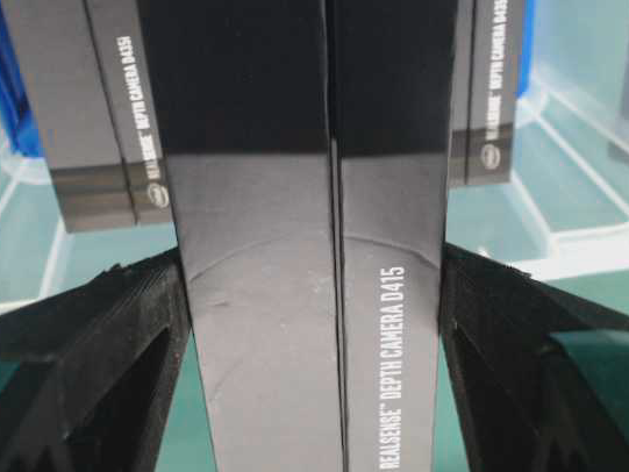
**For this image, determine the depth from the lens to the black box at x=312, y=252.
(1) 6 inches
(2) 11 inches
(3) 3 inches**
1

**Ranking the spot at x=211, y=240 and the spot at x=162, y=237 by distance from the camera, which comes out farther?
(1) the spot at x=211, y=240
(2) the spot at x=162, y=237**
2

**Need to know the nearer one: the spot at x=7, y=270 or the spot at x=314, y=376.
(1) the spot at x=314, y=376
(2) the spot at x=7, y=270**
1

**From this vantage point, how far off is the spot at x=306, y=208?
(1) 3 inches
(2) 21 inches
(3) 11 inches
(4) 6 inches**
4

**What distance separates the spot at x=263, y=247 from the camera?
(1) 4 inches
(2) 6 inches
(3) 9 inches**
2

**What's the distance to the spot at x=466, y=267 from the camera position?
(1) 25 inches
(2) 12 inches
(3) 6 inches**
3

